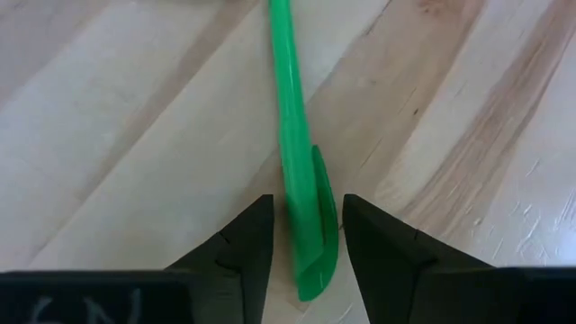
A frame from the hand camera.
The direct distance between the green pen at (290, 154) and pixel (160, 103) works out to 5.1 centimetres.
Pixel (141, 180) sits 10.2 centimetres from the camera.
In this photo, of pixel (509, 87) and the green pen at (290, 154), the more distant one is pixel (509, 87).
